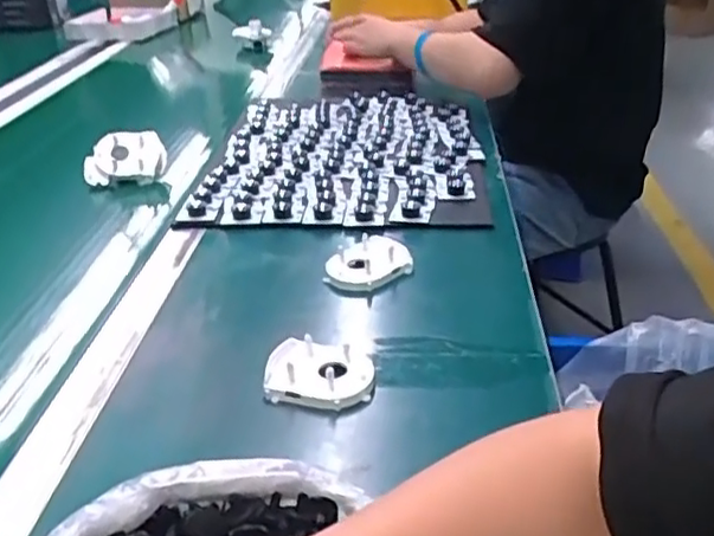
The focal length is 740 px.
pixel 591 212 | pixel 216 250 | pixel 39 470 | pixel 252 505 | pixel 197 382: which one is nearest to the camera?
pixel 252 505

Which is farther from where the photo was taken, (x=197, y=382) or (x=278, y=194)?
(x=278, y=194)

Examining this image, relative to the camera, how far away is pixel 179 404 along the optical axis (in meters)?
0.583

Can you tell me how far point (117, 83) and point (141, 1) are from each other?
0.220m

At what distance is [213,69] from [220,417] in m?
1.513

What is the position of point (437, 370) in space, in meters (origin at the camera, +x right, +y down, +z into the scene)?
(0.065, 0.083, 0.591)

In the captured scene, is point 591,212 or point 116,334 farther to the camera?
point 591,212

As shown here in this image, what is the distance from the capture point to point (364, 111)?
1097 millimetres

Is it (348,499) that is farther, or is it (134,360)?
(134,360)

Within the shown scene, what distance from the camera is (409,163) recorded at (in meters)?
0.925

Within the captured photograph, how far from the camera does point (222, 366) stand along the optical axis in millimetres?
616

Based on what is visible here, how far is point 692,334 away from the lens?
82.9 cm

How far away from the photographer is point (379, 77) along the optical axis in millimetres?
1240

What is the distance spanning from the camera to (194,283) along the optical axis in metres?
0.714

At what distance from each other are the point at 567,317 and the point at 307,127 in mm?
844

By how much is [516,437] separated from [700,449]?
0.302 feet

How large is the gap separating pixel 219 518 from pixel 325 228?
1.445 ft

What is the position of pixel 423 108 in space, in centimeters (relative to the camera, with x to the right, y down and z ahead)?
(10.0, -24.1, 110.4)

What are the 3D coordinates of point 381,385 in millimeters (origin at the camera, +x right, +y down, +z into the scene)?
(19, 91, 571)

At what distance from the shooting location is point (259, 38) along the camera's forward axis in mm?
1457

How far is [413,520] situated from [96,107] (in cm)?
142.9

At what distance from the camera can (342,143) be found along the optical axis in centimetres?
98.0

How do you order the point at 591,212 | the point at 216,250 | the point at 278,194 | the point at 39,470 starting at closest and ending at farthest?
the point at 39,470, the point at 216,250, the point at 278,194, the point at 591,212
